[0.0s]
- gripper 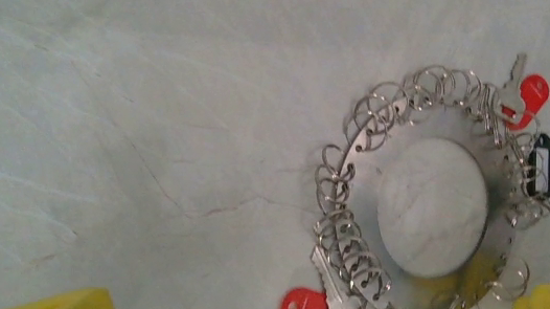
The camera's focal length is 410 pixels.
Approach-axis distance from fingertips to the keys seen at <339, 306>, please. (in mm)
97
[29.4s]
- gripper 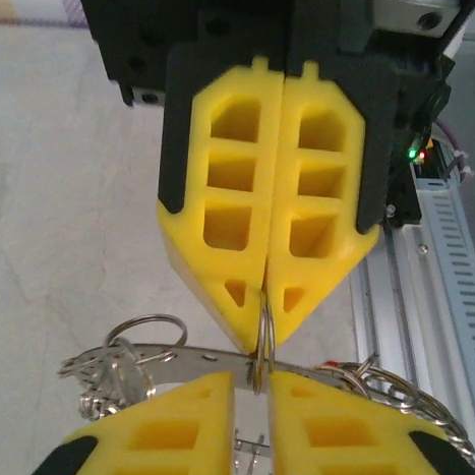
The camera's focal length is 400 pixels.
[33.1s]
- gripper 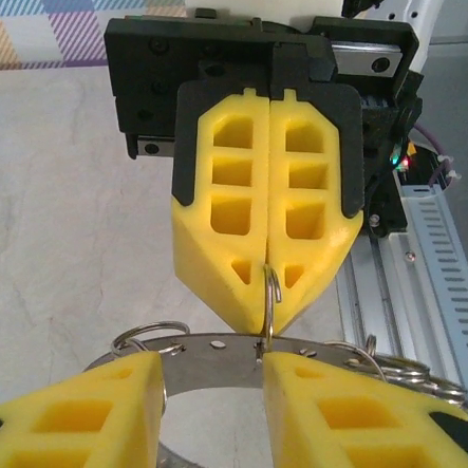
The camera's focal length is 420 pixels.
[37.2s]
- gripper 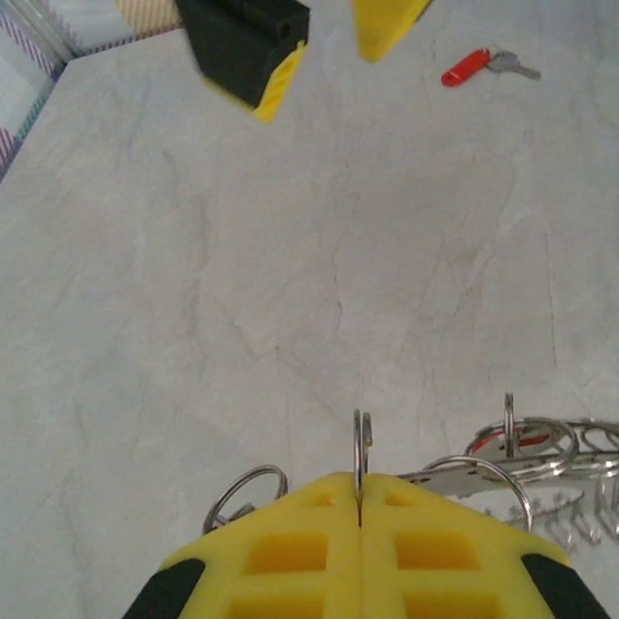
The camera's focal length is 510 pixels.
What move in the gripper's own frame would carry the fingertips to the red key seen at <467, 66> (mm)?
98 to the right, 72 up, 424 forward
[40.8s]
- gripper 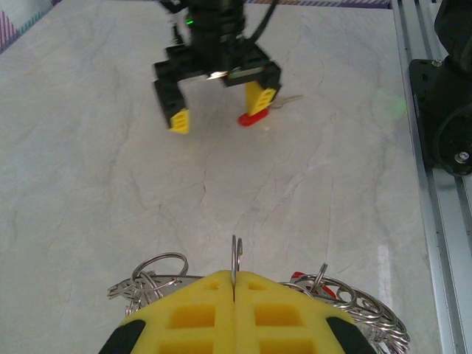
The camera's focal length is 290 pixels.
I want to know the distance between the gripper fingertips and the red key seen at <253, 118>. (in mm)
321
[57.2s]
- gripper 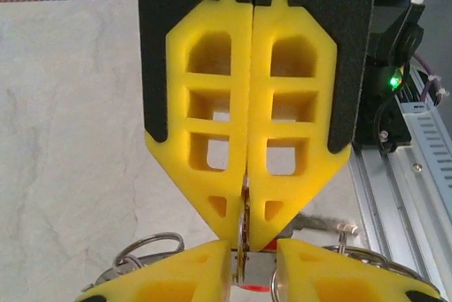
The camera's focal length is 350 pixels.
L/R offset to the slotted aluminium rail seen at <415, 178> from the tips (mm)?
184 to the right
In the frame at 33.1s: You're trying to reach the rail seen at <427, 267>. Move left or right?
right
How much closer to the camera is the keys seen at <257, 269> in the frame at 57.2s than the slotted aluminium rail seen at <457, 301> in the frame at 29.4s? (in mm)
272
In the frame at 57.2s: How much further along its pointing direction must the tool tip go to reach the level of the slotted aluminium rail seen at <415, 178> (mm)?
253
